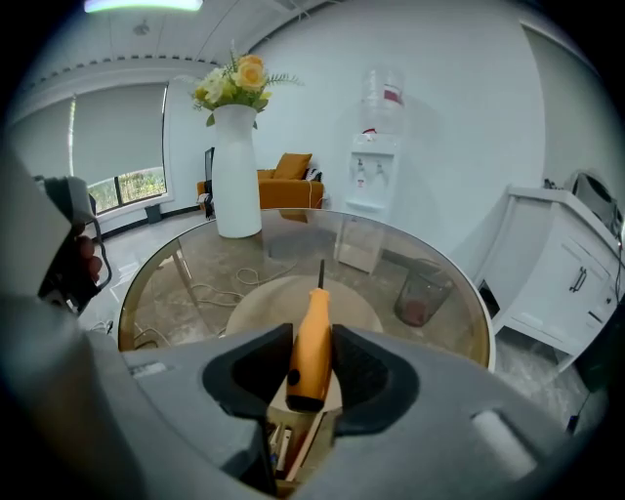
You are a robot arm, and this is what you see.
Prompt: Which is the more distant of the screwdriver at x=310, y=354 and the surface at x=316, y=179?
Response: The surface at x=316, y=179.

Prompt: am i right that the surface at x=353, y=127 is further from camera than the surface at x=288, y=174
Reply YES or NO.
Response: NO.

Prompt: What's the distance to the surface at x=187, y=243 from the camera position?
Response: 24.3 cm.

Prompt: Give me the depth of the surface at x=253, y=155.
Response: 23.3 cm.

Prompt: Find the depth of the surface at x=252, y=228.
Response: 28.1 cm.

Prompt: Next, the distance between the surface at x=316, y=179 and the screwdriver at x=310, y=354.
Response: 139.4 cm.

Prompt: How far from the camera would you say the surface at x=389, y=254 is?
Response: 28.8 cm.

